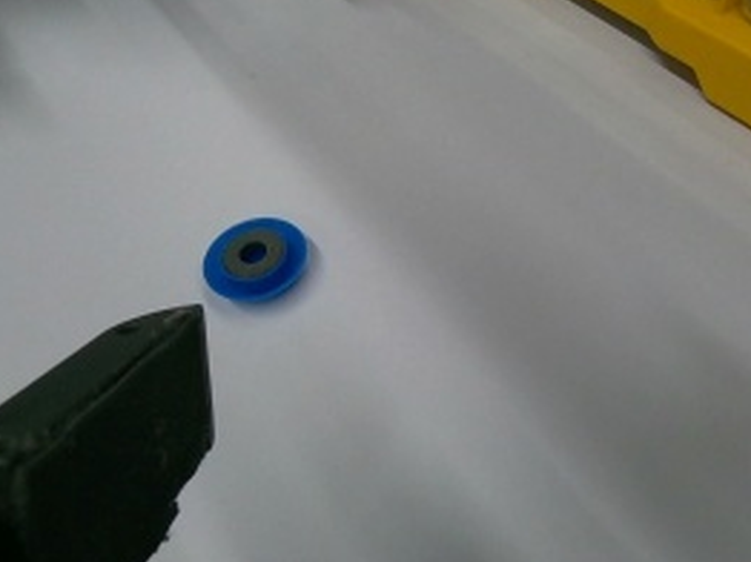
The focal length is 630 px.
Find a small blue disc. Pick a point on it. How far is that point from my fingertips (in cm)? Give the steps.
Where the fingertips would meet: pixel (498, 314), depth ≈ 11.2 cm
Small blue disc: pixel (253, 265), depth ≈ 17.3 cm
Ahead = object depth − fingertip depth = 17.3 − 11.2 = 6.1 cm
Right of the fingertips ≈ -6.3 cm
Down from the fingertips ≈ -1.0 cm
Distance = √(ahead² + right² + down²) = √(6.1² + (-6.3)² + (-1.0)²) = 8.8 cm
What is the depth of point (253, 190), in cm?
20.2
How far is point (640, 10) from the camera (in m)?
0.22
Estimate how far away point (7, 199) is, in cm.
20.8
